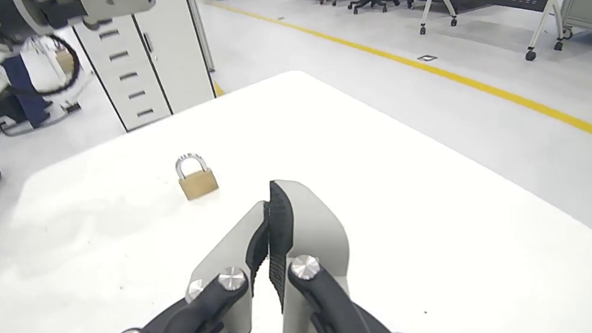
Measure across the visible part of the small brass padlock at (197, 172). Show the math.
Real size ≈ 4.2 cm
Edge pixels: (179, 181), (208, 168)
Size in pixels = √((208 − 179)² + (181 − 168)²) = 32 px
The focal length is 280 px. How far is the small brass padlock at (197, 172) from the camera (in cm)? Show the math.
Distance = focal length × real size ÷ size in pixels = 280 × 4.2 ÷ 32 = 36.8 cm
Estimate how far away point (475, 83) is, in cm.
186.2
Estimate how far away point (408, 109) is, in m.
1.802
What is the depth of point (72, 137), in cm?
257.4
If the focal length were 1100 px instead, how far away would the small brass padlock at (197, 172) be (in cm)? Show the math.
Distance = focal length × real size ÷ size in pixels = 1100 × 4.2 ÷ 32 = 144.4 cm
